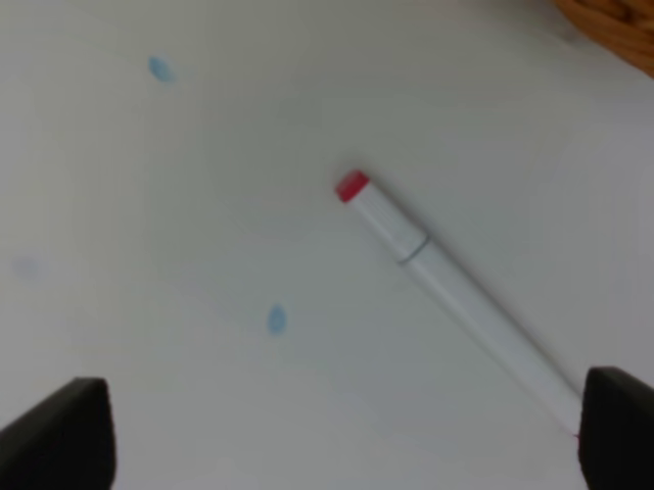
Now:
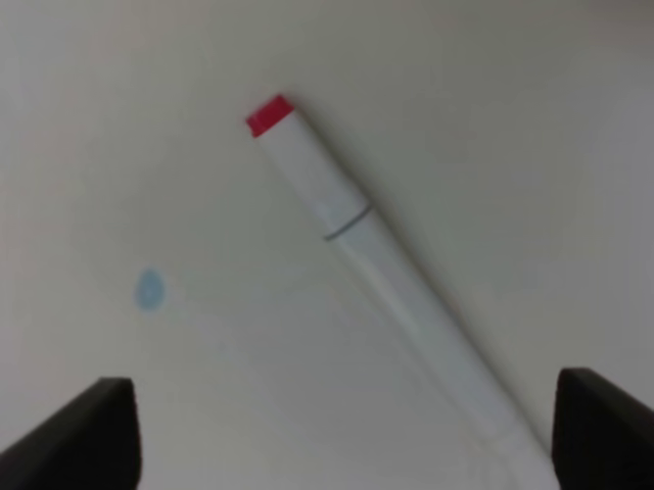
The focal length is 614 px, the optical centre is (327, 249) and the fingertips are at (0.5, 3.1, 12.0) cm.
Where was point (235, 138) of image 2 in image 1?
[327, 203]
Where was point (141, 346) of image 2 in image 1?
[269, 364]
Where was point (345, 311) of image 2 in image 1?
[420, 316]
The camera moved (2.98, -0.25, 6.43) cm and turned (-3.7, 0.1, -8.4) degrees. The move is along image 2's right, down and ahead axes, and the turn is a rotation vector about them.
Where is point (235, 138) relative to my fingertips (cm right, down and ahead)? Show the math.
Same point in image 1: (327, 203)
Lens distortion: small
With the camera's turn undone = (327, 203) rotated by (3.7, -0.1, 8.4) degrees = (336, 163)
Parallax in x = 336 - 235 = 101 px
Pixels from centre = 336 - 327 = 9 px
Depth = (focal length · move right - pixels from centre · move ahead) / parallax = (614 · 2.98 - 9 · 6.43) / 101 = (1829.72 - 57.87) / 101 = 1771.85 / 101 = 17.5 cm
Right of the camera = (x - centre x) · depth / focal length = (235 - 327) · 17.5 / 614 = -2.6 cm
Down from the camera = (y - centre y) · depth / focal length = (138 - 249) · 17.5 / 614 = -3.2 cm
From the fingertips = (right, down, depth) - fingertips = (-2.6, -3.2, 17.5) - (0.5, 3.1, 12.0) = (-3.1, -6.3, 5.5) cm
If I closed now, would that point be between the fingertips? no
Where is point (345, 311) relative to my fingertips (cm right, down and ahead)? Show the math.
Same point in image 1: (420, 316)
Lens distortion: small
With the camera's turn undone = (420, 316) rotated by (3.7, -0.1, 8.4) degrees = (411, 289)
Parallax in x = 411 - 345 = 66 px
Pixels from centre = 411 - 327 = 84 px
Depth = (focal length · move right - pixels from centre · move ahead) / parallax = (614 · 2.98 - 84 · 6.43) / 66 = (1829.72 - 540.12) / 66 = 1289.6 / 66 = 19.5 cm
Right of the camera = (x - centre x) · depth / focal length = (345 - 327) · 19.5 / 614 = 0.6 cm
Down from the camera = (y - centre y) · depth / focal length = (311 - 249) · 19.5 / 614 = 2.0 cm
From the fingertips = (right, down, depth) - fingertips = (0.6, 2.0, 19.5) - (0.5, 3.1, 12.0) = (0.1, -1.1, 7.5) cm
If I closed now, would that point be between the fingertips? no
